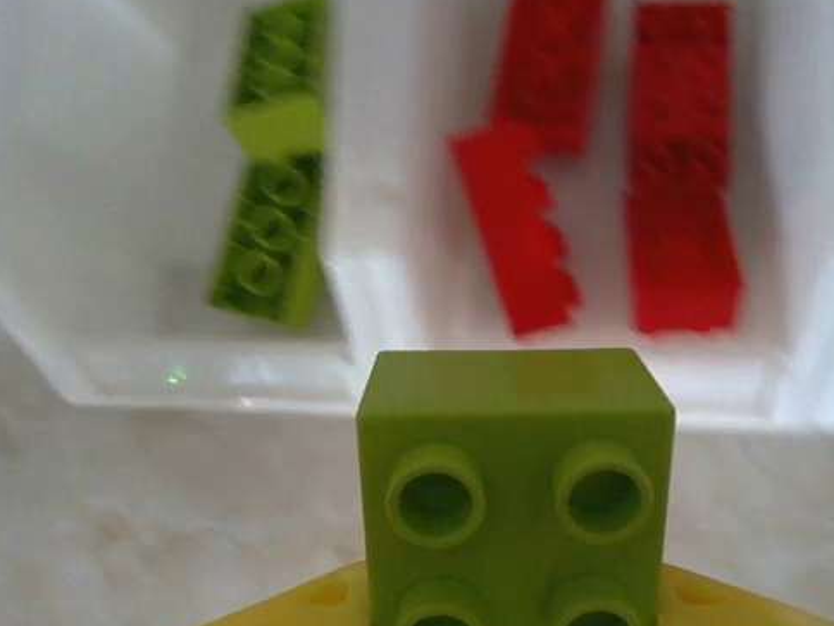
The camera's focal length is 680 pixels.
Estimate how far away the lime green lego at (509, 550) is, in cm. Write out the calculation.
True size ≈ 3.2 cm
Edges: (367, 550), (660, 550)
Size in pixels = 660 − 367 = 293 px
Depth = focal length × true size / size in pixels = 680 × 3.2 / 293 = 7.4 cm
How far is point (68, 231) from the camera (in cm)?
21.6
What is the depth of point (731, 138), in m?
0.216
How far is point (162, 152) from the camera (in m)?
0.266
